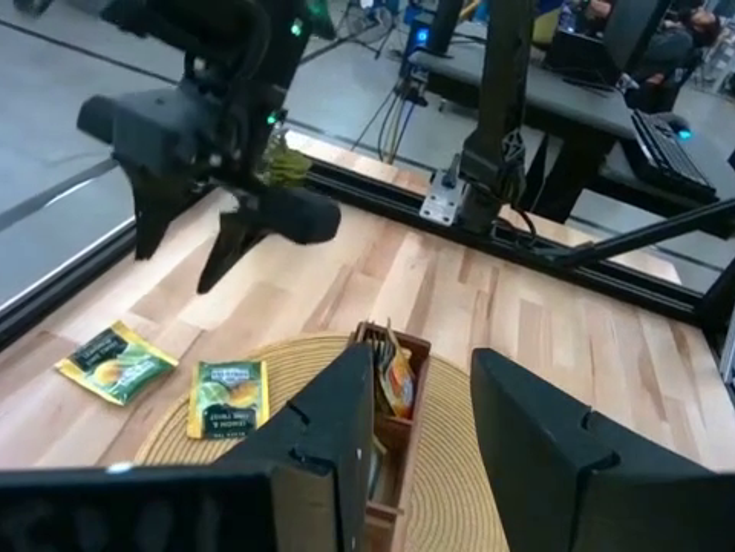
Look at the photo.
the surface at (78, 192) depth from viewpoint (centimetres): 205.1
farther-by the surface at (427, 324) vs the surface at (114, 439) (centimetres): 18.9
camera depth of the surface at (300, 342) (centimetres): 50.7
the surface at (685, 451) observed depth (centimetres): 50.5
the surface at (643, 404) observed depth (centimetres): 54.9
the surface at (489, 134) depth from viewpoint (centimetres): 61.6
